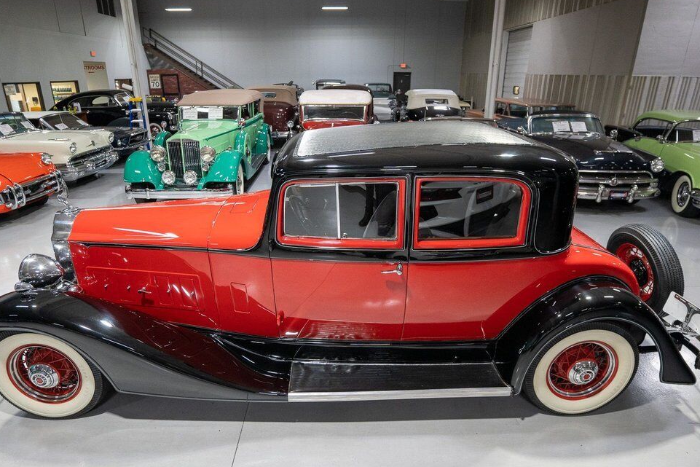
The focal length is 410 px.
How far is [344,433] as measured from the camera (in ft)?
8.11

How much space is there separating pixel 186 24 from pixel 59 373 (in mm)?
22884

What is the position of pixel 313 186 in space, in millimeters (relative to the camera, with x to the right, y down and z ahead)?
(-209, -268, 2328)

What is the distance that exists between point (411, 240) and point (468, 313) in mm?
640

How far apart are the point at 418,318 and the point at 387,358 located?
0.32 meters

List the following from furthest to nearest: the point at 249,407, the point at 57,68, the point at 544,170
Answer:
the point at 57,68 > the point at 249,407 > the point at 544,170

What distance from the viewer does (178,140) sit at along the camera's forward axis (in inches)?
256

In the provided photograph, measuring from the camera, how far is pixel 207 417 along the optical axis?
2.56 meters

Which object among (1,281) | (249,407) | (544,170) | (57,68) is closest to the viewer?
(544,170)

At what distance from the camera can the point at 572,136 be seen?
735cm

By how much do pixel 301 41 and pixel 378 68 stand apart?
14.0 ft

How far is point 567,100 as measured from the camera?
1349cm

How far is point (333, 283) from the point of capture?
2.43 metres

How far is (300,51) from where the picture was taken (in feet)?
70.2

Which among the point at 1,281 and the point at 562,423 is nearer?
the point at 562,423

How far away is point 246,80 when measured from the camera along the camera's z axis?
21.9m

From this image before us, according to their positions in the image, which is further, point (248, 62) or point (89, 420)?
point (248, 62)

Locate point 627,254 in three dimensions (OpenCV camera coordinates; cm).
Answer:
(229, 18, 346)

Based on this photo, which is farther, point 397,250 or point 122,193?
point 122,193

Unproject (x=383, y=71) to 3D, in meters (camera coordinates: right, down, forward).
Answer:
(1.76, -8.61, 22.01)

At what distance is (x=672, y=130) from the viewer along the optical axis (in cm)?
707

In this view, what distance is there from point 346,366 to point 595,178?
18.3 ft

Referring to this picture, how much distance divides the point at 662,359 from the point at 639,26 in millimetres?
11055
